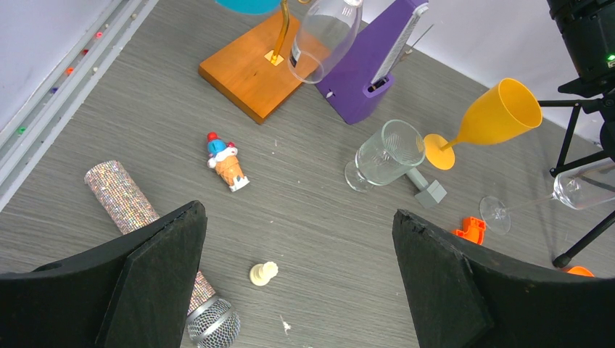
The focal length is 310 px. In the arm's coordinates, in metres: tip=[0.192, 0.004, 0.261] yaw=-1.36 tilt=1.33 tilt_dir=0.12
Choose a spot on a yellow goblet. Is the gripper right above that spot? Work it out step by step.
Yellow goblet: at (505, 112)
Going straight down, the gripper lands at: (225, 278)
Gap right in the picture ≈ 0.331 m
Gap up in the picture ≈ 0.214 m
Picture right, in the arm's axes = (cos(yaw), sin(yaw)) = (cos(-1.36), sin(-1.36)) = (0.209, -0.978)
Picture up, in the arm's axes = (-sin(yaw), cos(yaw)) = (0.978, 0.209)
Move = gap right × picture right + gap up × picture up = 0.331 × (0.209, -0.978) + 0.214 × (0.978, 0.209) = (0.278, -0.279) m
New position = tip + move = (0.192, 0.004) + (0.278, -0.279) = (0.470, -0.275) m
Distance to move = √(0.278² + (-0.279)²) = 0.394 m
Lined up (within 0.02 m)? 0.394 ≥ 0.02, so no
